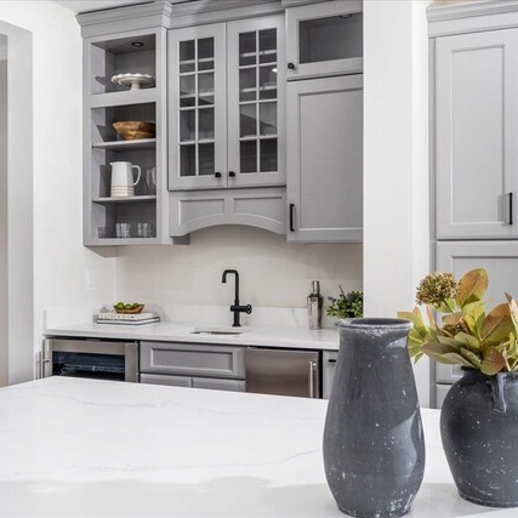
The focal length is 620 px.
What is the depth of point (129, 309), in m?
3.579
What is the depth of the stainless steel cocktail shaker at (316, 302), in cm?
329.9
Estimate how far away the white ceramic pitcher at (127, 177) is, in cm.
358.0
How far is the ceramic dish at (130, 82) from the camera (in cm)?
351.8
